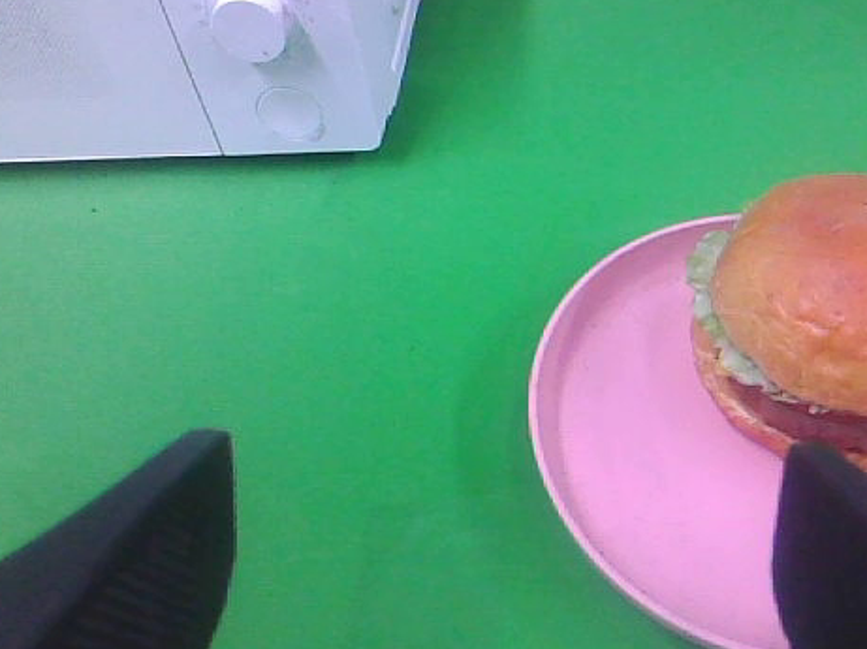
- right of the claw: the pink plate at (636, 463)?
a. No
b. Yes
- b. Yes
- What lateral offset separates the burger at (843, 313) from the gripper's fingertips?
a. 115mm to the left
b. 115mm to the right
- b. 115mm to the right
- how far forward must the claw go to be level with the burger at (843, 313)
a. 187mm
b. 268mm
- a. 187mm
